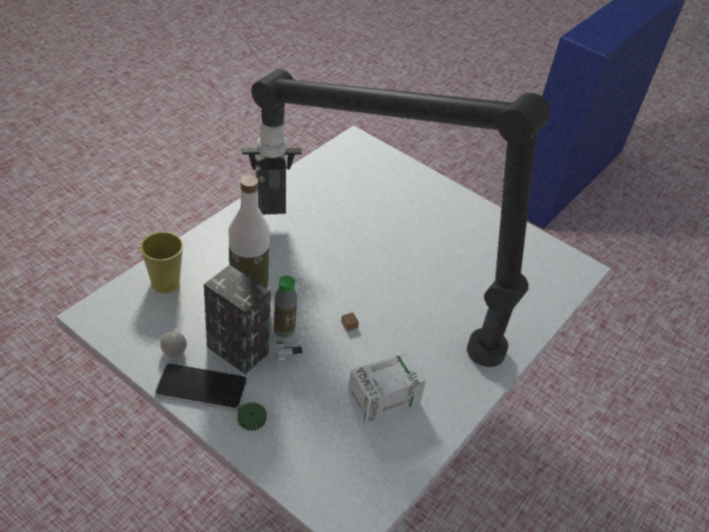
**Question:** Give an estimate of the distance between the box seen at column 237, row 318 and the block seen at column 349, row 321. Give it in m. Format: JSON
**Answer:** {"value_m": 0.27}

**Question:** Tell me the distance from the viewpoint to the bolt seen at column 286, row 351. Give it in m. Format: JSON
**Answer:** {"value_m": 1.47}

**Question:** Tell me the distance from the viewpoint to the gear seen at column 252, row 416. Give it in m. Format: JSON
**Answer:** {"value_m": 1.37}

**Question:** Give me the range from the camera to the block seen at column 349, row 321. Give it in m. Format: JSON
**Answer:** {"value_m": 1.55}

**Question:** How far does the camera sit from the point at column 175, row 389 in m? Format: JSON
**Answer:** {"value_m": 1.41}

